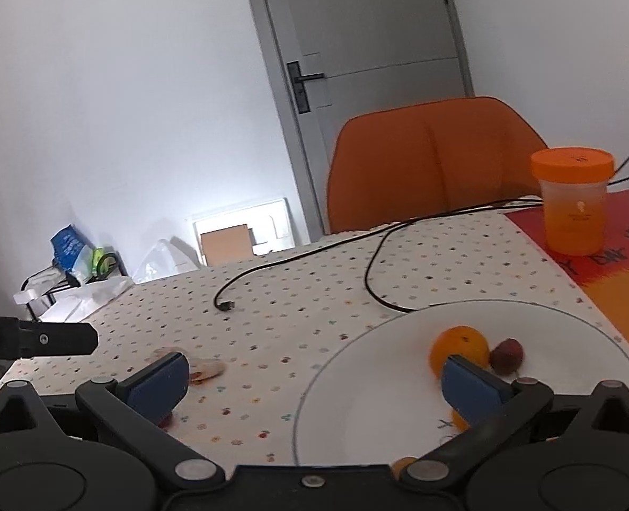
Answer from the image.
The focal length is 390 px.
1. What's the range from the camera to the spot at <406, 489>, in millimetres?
It's roughly 52 mm from the lens.
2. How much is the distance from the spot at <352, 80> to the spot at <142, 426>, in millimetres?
~1655 mm
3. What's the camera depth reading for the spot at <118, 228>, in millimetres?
About 1781 mm from the camera.
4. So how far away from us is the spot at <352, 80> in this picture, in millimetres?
It's about 1523 mm away.
